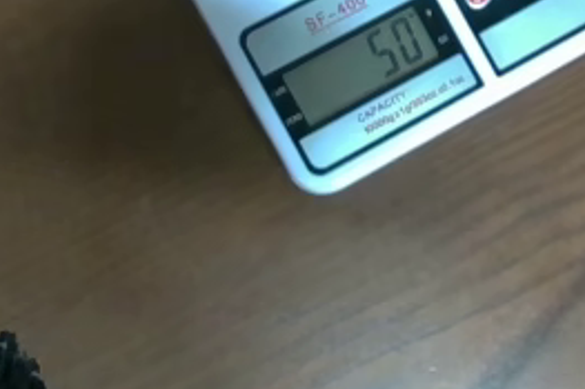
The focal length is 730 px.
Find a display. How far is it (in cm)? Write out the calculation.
Location: (390, 47)
Endpoints: (295, 99), (426, 32)
Apparent size = sqrt((426 - 295)^2 + (99 - 32)^2) = 147 px
Actual size: about 5.1 cm
Depth = focal length * actual size / apparent size = 730 * 5.1 / 147 = 25.3 cm
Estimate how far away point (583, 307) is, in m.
0.255
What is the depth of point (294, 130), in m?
0.242
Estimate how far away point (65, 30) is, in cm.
26.1
